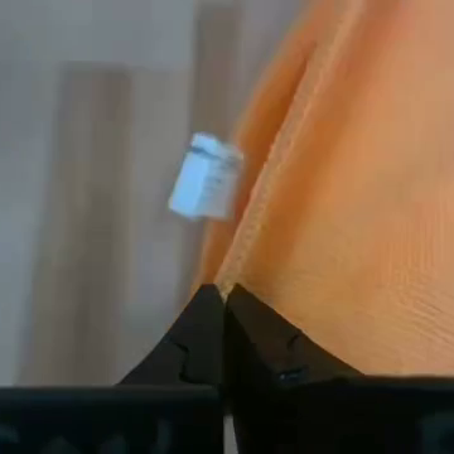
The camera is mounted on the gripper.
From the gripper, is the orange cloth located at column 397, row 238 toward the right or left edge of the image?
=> right
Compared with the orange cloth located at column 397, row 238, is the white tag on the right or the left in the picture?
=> left
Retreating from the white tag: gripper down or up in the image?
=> down
